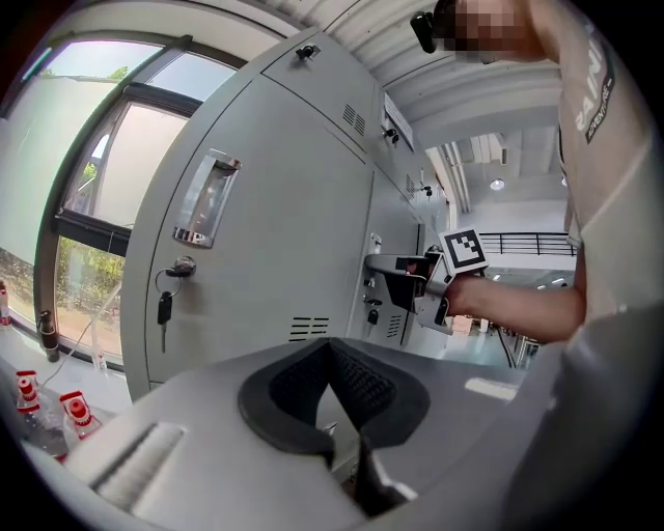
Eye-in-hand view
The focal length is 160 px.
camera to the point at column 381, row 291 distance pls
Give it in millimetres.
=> Looks like 350mm.
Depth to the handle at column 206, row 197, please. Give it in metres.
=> About 0.132m from the camera.
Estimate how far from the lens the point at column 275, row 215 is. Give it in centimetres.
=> About 18.5cm from the camera.
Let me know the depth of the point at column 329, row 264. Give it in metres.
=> It's roughly 0.246m from the lens.
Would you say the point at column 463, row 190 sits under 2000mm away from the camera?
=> No.
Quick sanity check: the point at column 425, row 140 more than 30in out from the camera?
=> Yes.
